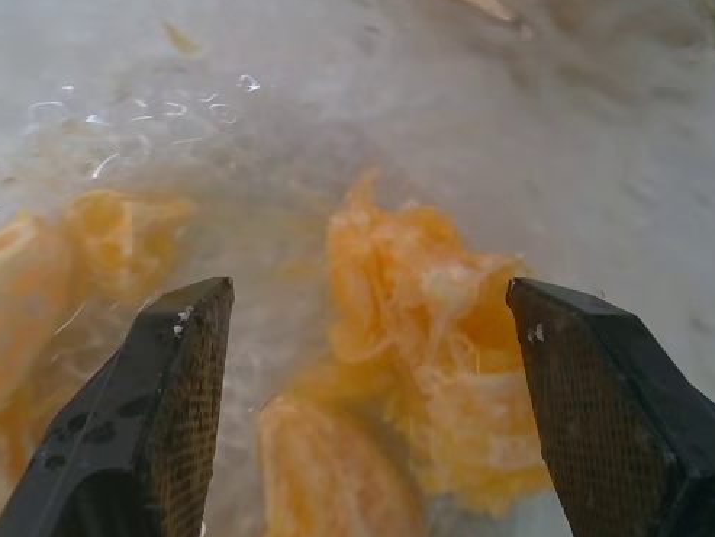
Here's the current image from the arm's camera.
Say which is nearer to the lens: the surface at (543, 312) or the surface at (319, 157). the surface at (543, 312)
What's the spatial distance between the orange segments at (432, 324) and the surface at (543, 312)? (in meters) roughly 0.019 metres
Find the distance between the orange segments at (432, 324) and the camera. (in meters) roughly 0.102 metres
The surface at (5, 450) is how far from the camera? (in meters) roughly 0.103 metres
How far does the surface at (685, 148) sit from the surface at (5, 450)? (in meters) roughly 0.164 metres
